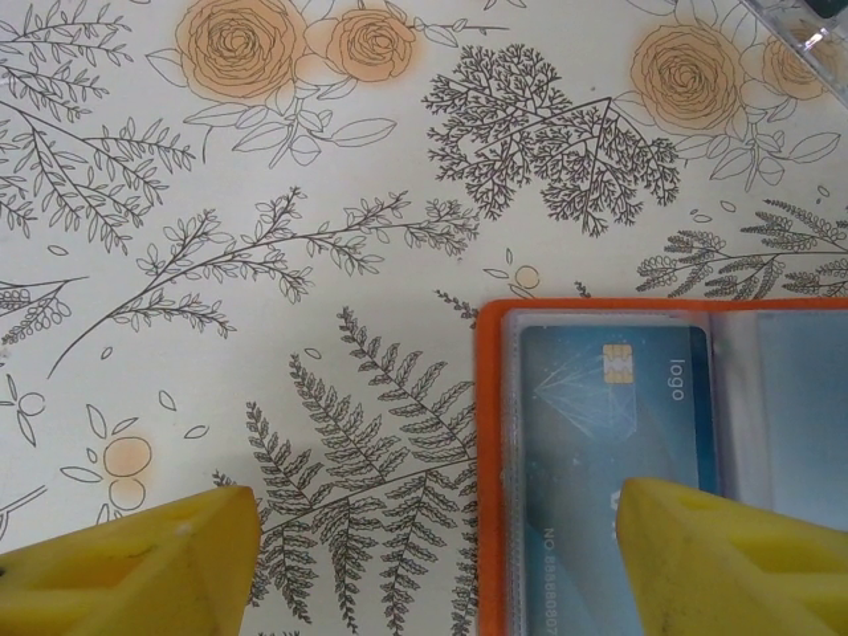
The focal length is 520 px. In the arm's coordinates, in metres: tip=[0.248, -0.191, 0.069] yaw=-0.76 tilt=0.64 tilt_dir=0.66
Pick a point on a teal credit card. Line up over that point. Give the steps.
Teal credit card: pixel (616, 404)
Spot straight below the gripper: (415, 472)
Gap right in the image ≈ 0.055 m
Gap up in the image ≈ 0.019 m
Image right, in the arm's axes = (cos(yaw), sin(yaw)) = (cos(-0.76), sin(-0.76)) = (0.725, -0.689)
Image up, in the arm's axes = (-sin(yaw), cos(yaw)) = (0.689, 0.725)
Move = gap right · image right + gap up · image up = 0.055 · (0.725, -0.689) + 0.019 · (0.689, 0.725) = (0.053, -0.024) m
Target = tip + move = (0.248, -0.191) + (0.053, -0.024) = (0.301, -0.215) m
Distance to move = √(0.053² + (-0.024)²) = 0.058 m
Lined up already (within 0.02 m)? 0.058 ≥ 0.02, so no
